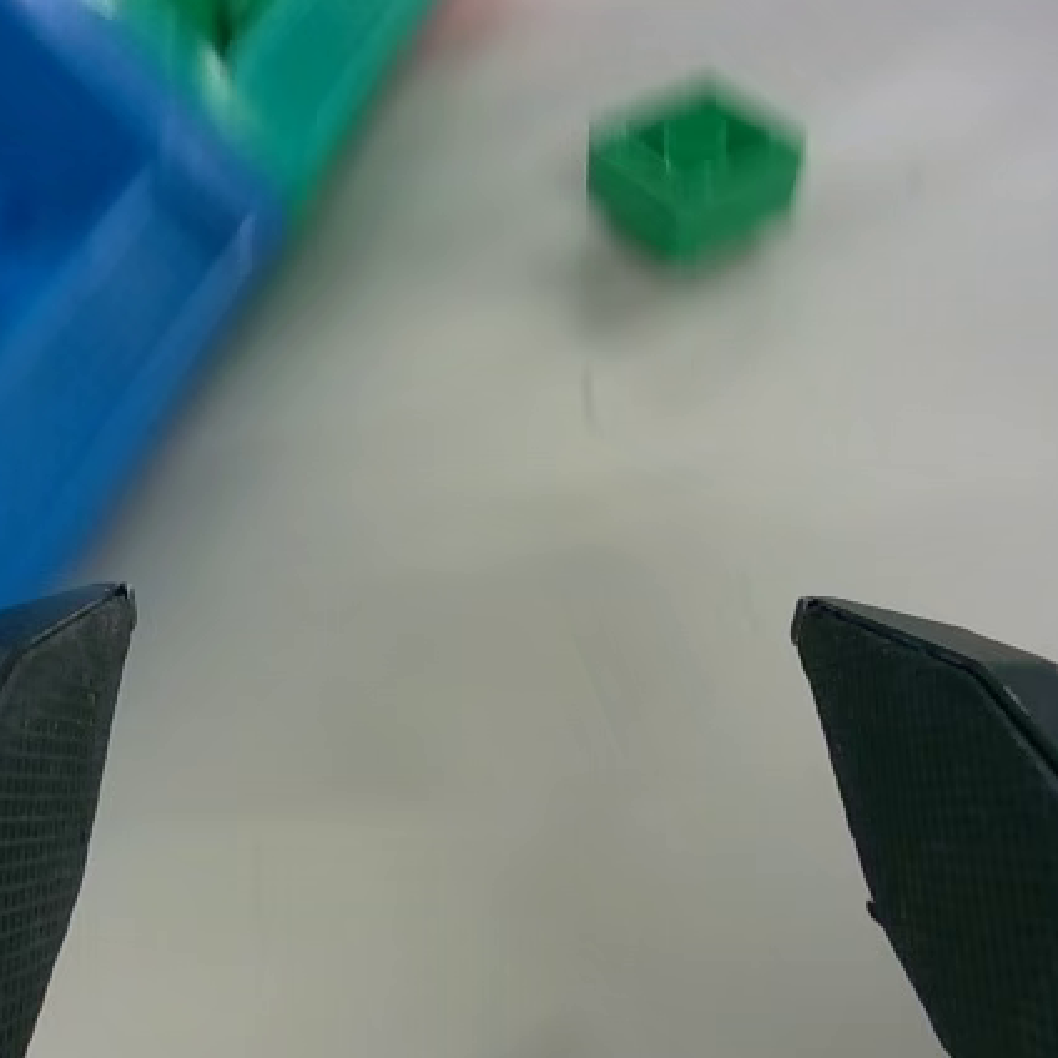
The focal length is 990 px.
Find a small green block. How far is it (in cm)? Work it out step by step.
Pixel: (699, 165)
Opposite edges: (664, 98), (732, 245)
Span in pixels = √((732 - 664)² + (245 - 98)²) = 162 px
True span ≈ 3.5 cm
Depth = focal length · true span / span in pixels = 990 · 3.5 / 162 = 21.4 cm
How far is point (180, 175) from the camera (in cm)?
17.1
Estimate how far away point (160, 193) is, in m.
0.169
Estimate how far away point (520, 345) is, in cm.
19.8
